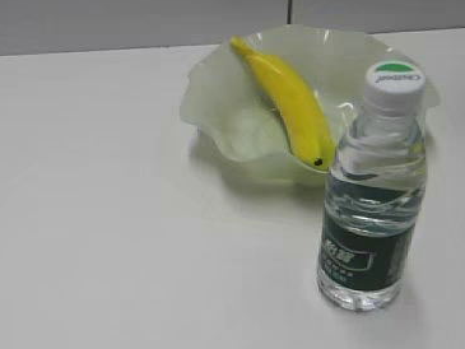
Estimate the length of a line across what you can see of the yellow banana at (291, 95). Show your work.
Physical span ≈ 3.5 cm
Endpoints: (273, 106), (308, 86)
Span in pixels = sqrt((308 - 273)^2 + (106 - 86)^2) = 40 px
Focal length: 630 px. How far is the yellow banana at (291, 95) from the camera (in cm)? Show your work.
Depth = focal length * physical span / span in pixels = 630 * 3.5 / 40 = 55.1 cm
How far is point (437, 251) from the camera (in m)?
0.475
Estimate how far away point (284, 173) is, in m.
0.500
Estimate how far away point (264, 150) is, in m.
0.566
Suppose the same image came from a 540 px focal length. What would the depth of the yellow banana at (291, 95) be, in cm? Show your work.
Depth = focal length * physical span / span in pixels = 540 * 3.5 / 40 = 47.2 cm
